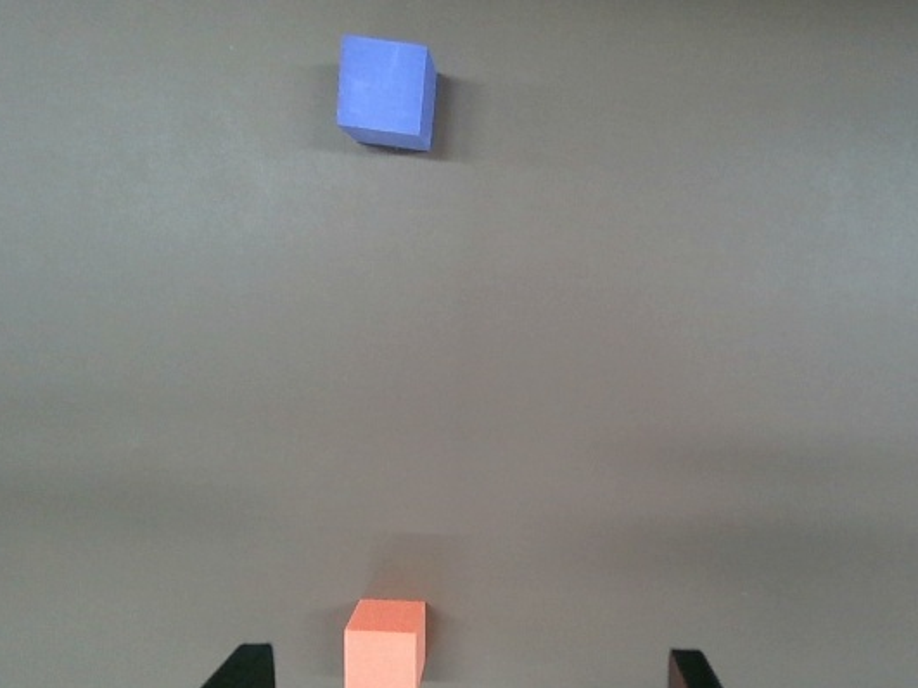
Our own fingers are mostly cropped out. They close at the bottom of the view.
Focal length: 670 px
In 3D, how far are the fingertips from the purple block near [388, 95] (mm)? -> 426
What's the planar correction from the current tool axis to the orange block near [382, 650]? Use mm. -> left 102, then down 181
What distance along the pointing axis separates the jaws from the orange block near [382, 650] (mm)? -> 379
